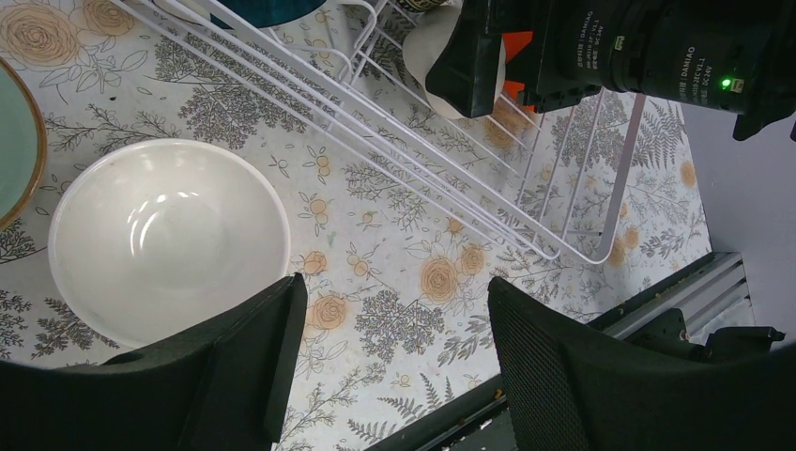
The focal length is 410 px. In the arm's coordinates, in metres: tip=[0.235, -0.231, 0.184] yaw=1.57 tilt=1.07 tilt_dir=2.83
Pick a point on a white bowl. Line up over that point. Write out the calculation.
White bowl: at (169, 239)
Going straight down, the gripper lands at: (281, 277)
Gap right in the picture ≈ -0.074 m
Gap up in the picture ≈ 0.024 m
Picture right, in the arm's axes = (cos(yaw), sin(yaw)) = (cos(1.57), sin(1.57)) = (0.001, 1.000)
Picture up, in the arm's axes = (-sin(yaw), cos(yaw)) = (-1.000, 0.001)
Move = gap right · picture right + gap up · picture up = -0.074 · (0.001, 1.000) + 0.024 · (-1.000, 0.001) = (-0.024, -0.074) m
New position = tip + move = (0.235, -0.231) + (-0.024, -0.074) = (0.211, -0.305) m
Length of the move = √((-0.024)² + (-0.074)²) = 0.078 m
Lined up before the move (within 0.02 m)? 0.078 ≥ 0.02, so no
